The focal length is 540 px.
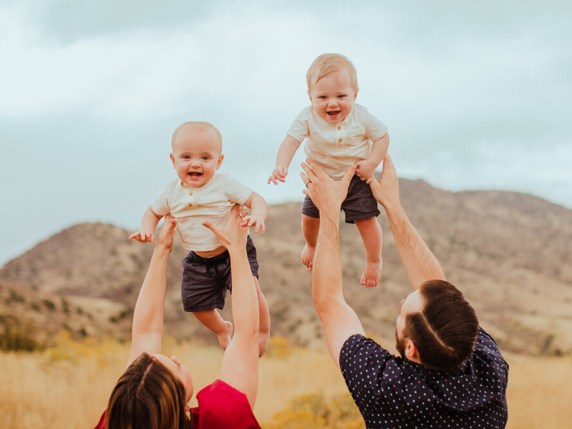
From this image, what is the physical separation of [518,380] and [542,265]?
2640 centimetres

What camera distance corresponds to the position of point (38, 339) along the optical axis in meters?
13.5

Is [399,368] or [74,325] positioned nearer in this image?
[399,368]

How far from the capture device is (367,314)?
23797mm

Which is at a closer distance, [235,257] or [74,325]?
[235,257]

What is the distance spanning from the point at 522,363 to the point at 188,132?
529 inches

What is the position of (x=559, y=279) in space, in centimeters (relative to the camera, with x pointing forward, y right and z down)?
(3310, 1699, 404)

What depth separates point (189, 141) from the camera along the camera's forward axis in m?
3.42

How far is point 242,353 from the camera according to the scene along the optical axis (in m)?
2.98

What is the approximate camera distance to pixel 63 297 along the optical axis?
1791 cm

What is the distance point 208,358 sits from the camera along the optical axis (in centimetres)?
1271

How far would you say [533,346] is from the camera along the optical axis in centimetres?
2272

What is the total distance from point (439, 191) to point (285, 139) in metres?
42.7

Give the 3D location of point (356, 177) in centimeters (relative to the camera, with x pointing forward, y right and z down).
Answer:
(405, 53, -28)

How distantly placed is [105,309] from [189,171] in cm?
1652

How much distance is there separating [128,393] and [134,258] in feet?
78.5

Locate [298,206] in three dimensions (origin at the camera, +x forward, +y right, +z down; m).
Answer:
(34.56, 0.79, -0.50)

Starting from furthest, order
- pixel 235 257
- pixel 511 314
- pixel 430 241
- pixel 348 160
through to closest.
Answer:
pixel 430 241, pixel 511 314, pixel 348 160, pixel 235 257

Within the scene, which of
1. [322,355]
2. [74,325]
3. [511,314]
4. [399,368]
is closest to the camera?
[399,368]

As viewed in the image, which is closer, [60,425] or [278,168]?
[278,168]

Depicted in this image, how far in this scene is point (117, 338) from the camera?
1644 centimetres

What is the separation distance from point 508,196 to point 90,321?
36.9 metres

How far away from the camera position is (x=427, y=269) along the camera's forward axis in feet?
11.5
